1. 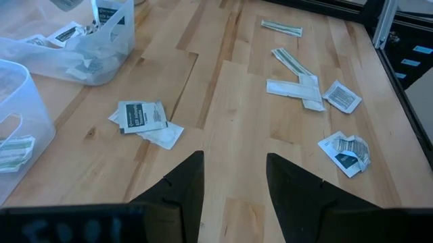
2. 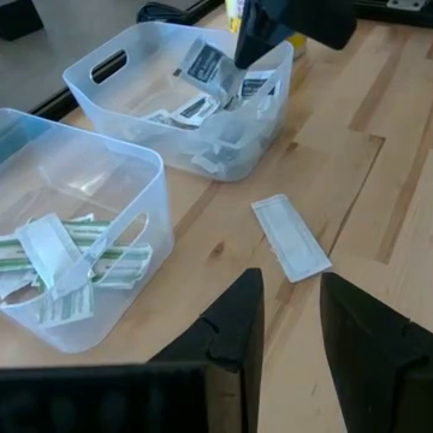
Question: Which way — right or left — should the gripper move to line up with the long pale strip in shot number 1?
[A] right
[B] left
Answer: A

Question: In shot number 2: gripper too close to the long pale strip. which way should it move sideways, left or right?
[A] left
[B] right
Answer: A

